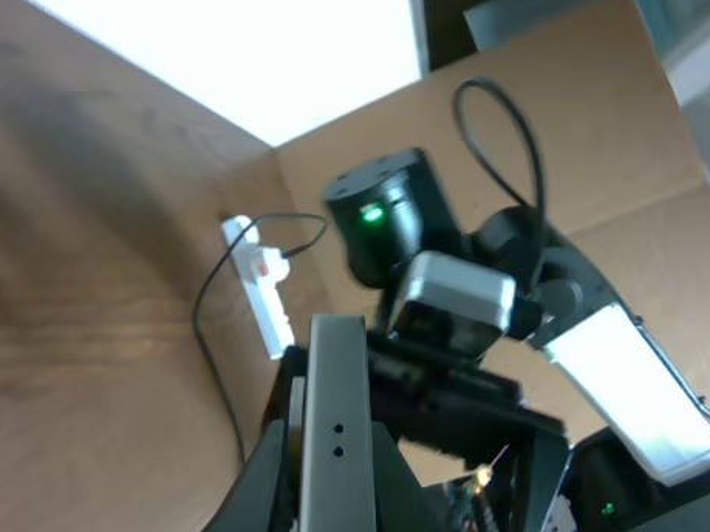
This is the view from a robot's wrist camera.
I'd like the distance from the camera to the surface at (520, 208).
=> 348mm
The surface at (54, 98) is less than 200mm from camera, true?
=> no
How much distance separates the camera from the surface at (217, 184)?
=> 754mm
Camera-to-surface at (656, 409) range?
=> 351mm
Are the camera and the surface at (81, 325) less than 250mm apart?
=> no
